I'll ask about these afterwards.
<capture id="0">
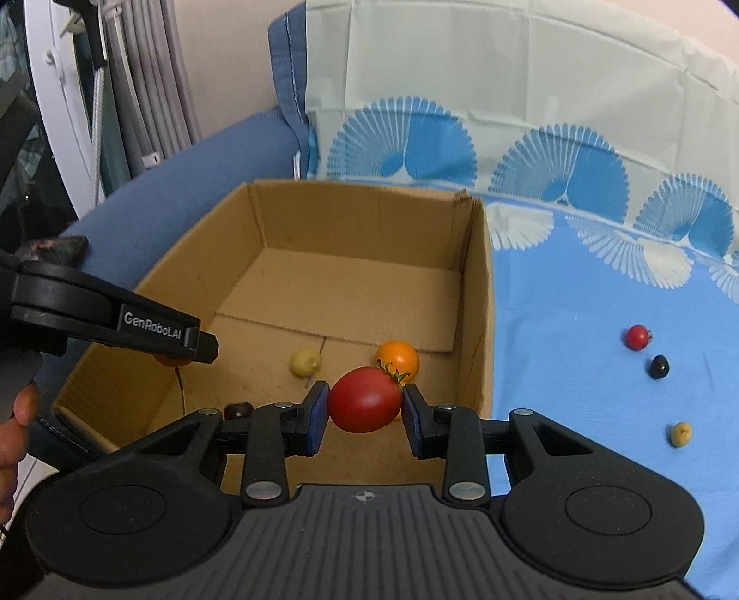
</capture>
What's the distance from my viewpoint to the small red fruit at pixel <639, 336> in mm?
323
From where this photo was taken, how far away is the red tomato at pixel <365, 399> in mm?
127
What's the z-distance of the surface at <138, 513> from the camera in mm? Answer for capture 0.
43
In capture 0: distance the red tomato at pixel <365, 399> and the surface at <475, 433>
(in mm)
54
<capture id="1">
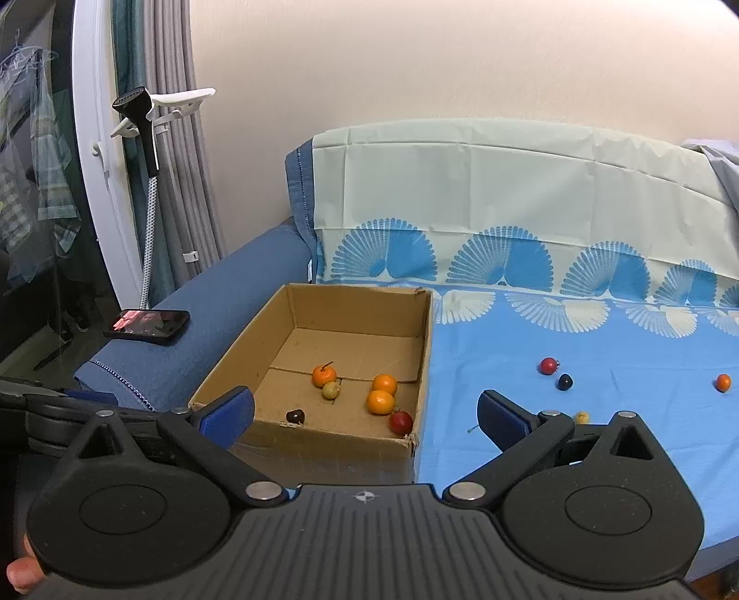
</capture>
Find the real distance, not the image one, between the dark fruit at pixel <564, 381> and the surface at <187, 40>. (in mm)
1501
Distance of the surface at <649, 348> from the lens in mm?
567
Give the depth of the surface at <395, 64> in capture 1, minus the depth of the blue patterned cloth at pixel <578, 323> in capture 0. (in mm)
428
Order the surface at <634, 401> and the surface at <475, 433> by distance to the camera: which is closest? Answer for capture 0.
surface at <475, 433>
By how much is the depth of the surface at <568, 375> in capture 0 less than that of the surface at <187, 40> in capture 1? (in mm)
505
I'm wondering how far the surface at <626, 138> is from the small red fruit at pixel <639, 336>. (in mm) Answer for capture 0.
368
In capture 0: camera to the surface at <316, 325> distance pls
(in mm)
361
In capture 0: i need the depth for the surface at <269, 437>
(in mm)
79
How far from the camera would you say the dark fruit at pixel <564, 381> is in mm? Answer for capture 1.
522
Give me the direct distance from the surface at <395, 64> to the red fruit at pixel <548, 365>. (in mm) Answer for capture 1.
867
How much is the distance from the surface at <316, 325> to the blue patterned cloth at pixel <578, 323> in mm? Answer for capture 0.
314
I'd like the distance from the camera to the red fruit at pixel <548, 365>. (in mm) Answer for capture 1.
562
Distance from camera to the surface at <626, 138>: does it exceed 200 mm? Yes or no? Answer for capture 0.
yes
